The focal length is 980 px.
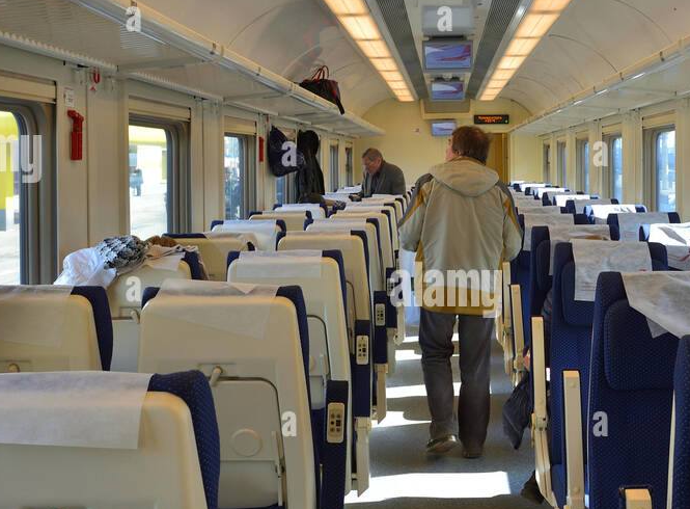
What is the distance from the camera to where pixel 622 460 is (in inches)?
122

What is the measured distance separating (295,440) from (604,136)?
53.6ft

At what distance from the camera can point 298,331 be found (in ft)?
9.91

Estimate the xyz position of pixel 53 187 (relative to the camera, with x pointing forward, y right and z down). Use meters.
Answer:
(6.65, -1.88, -0.42)

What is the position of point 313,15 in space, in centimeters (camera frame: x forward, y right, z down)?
(1131, -33, -266)

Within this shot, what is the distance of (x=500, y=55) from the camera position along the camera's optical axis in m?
15.4

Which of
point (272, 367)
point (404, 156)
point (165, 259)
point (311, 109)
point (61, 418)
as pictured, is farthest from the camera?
point (404, 156)

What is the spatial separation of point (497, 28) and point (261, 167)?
12.1 feet

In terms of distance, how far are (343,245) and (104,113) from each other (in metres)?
2.24

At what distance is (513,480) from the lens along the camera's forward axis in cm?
571

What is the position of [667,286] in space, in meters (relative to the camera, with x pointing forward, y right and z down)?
(3.19, 1.08, 0.10)

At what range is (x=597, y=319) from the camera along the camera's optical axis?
10.4ft

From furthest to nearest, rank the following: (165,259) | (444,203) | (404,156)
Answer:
(404,156)
(444,203)
(165,259)

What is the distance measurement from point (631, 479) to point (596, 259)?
5.36 ft

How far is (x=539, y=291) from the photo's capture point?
5.68 m

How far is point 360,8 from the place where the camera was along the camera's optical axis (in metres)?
10.8

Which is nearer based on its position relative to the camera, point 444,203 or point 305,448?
point 305,448

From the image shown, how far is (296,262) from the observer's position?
4.46 m

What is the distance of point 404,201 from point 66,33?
828 cm

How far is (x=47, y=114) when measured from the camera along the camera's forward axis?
6632mm

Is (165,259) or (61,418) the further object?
(165,259)

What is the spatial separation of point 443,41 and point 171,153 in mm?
5921

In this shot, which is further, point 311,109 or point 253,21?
point 311,109
